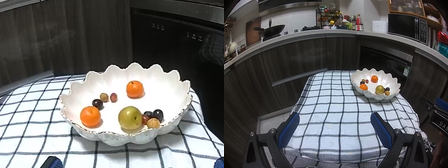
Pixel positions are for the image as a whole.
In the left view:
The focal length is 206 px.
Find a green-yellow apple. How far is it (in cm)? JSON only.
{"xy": [130, 118], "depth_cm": 39.4}
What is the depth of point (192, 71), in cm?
72.2
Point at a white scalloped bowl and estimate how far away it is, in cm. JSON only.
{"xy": [178, 90], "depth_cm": 46.5}
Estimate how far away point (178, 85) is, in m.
0.470
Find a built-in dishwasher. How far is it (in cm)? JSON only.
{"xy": [188, 43], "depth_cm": 68.4}
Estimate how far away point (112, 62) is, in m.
1.019
